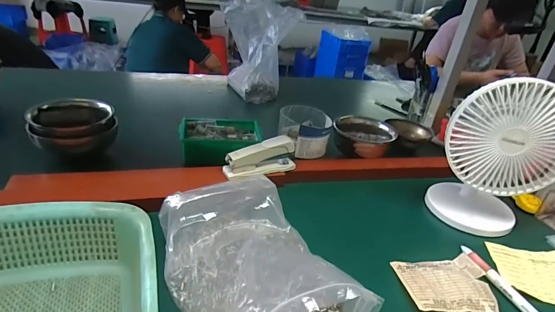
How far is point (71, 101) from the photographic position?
593mm

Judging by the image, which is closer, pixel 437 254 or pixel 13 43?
pixel 437 254

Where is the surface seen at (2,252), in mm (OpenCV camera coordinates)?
(-278, 98, 352)

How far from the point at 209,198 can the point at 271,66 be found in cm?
59.4

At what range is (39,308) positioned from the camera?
0.34 meters

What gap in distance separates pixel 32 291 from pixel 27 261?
34mm

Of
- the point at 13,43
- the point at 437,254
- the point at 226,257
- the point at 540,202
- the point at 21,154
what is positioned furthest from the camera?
the point at 13,43

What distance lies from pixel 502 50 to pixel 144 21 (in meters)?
1.80

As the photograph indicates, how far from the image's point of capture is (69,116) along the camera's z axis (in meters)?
0.54

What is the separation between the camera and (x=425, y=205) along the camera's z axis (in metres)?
0.60

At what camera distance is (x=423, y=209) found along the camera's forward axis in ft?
1.96

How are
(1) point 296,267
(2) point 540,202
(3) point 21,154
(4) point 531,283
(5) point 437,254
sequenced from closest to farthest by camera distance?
(1) point 296,267 < (4) point 531,283 < (5) point 437,254 < (2) point 540,202 < (3) point 21,154

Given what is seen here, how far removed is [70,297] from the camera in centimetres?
35.2

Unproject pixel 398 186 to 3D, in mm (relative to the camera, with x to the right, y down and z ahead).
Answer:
(219, 56, 635)

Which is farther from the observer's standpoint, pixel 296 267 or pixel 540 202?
pixel 540 202

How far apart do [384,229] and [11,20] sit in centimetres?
268.9

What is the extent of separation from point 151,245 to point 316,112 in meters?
0.45

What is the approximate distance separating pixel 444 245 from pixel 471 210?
0.08m

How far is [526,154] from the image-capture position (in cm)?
50.9

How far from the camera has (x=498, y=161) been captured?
51.4 cm

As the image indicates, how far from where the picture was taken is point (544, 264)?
1.607 feet

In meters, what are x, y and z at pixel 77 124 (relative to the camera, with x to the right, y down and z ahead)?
(-0.311, -0.049, 0.554)

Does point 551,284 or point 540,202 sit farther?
point 540,202
